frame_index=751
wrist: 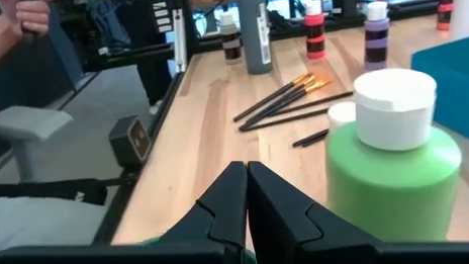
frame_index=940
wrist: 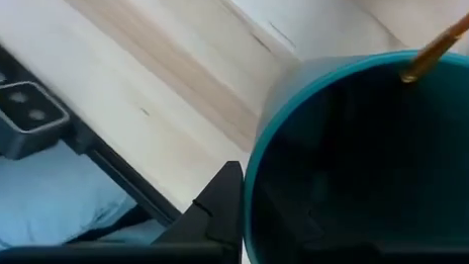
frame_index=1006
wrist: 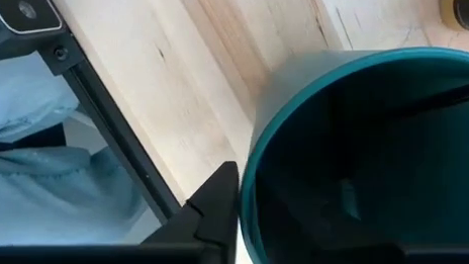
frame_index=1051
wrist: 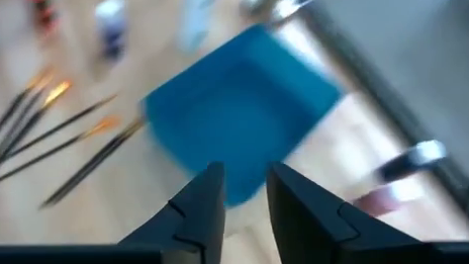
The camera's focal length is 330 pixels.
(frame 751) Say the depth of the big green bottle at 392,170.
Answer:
12.2 cm
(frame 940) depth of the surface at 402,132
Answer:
15.8 cm
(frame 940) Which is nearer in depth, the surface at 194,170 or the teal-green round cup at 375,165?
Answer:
The teal-green round cup at 375,165
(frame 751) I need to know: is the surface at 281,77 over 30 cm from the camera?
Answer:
Yes
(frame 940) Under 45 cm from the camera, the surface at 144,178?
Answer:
Yes
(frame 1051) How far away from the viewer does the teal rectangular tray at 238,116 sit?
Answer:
52.1 cm
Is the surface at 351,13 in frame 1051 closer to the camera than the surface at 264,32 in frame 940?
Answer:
No
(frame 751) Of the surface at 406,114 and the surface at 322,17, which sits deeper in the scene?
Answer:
The surface at 322,17
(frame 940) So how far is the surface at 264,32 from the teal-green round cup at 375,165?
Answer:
9.8 cm
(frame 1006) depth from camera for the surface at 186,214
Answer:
7.0 cm
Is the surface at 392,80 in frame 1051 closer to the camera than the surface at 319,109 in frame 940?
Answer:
No
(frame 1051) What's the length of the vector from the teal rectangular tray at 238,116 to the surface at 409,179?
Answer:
29.5 cm
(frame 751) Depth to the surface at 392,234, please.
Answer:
13.2 cm
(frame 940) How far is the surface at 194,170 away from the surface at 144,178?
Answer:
3.9 cm
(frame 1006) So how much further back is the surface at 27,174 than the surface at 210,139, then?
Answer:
20.9 cm
